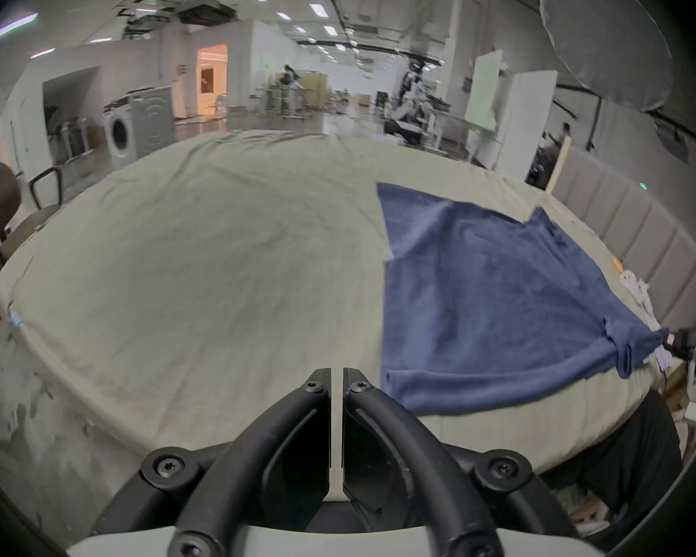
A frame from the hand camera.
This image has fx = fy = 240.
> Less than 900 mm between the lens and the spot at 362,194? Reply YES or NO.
YES
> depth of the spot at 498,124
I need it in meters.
Roughly 2.657 m
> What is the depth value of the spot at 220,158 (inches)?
Roughly 21.1 in
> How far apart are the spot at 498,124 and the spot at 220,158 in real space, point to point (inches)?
Roughly 157.5 in
